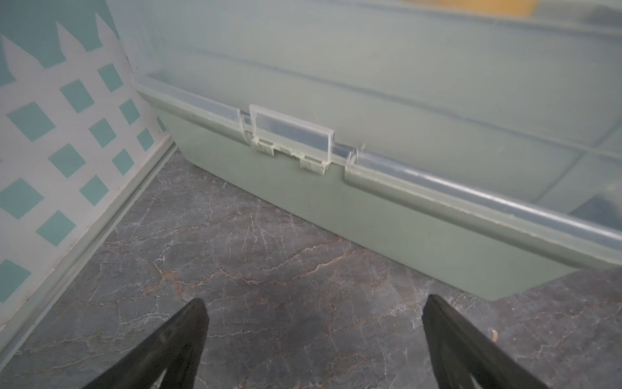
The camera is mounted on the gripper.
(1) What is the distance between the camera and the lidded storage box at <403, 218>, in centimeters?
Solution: around 16.8 cm
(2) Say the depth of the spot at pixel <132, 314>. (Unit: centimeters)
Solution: around 18.7 cm
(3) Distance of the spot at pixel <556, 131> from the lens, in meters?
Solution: around 0.112 m
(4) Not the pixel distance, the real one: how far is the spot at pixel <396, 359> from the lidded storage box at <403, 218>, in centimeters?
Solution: around 10.5 cm
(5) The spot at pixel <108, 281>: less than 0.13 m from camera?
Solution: nope
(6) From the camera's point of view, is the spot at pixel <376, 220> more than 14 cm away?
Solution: yep
